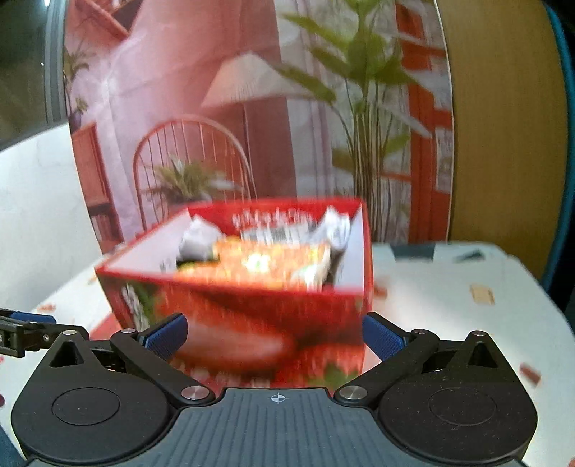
Prompt: Could you estimate how far pixel (199, 111) is from the camera? (Unit: metres)
Response: 0.623

Prompt: What's the distance from my viewpoint to pixel (341, 75)? (Unit: metres)
Response: 0.497

Prompt: Of the two, pixel (307, 313) and pixel (135, 57), which one is farther back?
Response: pixel (135, 57)

Prompt: Depth to pixel (342, 65), please. (Unit: metres)
Response: 0.484

Prompt: Give an estimate of the distance between pixel (342, 65) and pixel (341, 75). (Unit: metres)
Response: 0.025

Prompt: Tell me the distance from the camera to pixel (275, 172). (Unit: metres)
Response: 0.658

Prompt: In this picture, how far from the camera is pixel (149, 76)? (Unit: metres)
Response: 0.600

Prompt: Quick check: how far is pixel (149, 76) from pixel (275, 172)? (Unit: metres)
Response: 0.487

